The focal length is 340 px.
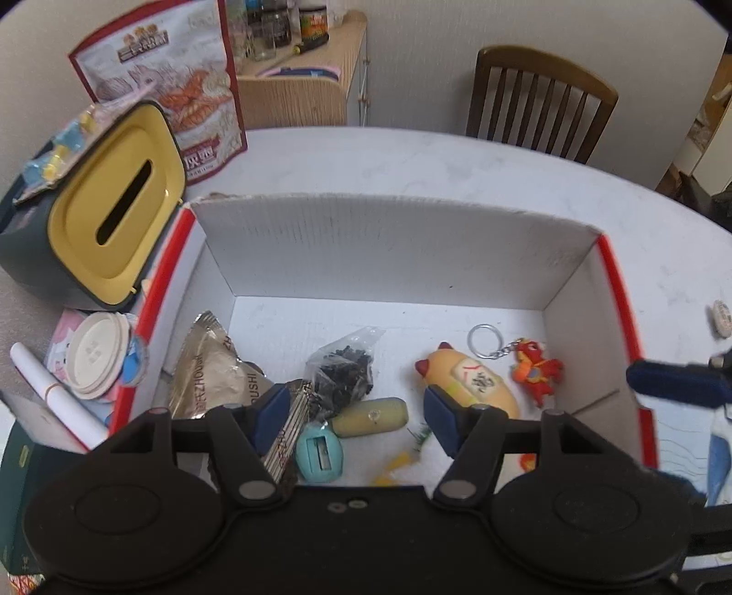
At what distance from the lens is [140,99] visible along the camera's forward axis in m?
0.21

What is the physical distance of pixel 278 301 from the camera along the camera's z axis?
0.28 metres

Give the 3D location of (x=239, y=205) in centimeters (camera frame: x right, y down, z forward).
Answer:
(-7.6, -6.8, 19.9)

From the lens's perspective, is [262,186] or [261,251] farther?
[262,186]

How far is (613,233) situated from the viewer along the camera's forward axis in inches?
13.23

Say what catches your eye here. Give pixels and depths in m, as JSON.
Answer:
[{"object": "white table", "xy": [457, 160], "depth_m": 0.383}, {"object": "cardboard box", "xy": [388, 247], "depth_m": 0.228}]

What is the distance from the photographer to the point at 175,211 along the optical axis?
32.8 cm

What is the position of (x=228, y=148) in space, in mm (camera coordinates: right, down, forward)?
(-164, -206, 369)

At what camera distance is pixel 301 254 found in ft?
0.78

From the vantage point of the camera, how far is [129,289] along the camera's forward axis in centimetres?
26.5

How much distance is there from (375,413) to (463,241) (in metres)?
0.13

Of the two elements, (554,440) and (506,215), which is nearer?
(554,440)

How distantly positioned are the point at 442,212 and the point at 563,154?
40.64 inches

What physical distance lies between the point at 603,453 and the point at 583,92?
43.58 inches

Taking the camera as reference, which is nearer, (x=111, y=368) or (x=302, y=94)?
(x=111, y=368)

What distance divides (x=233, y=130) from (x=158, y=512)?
420mm

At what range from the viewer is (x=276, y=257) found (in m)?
0.24

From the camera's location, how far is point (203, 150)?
0.34 metres
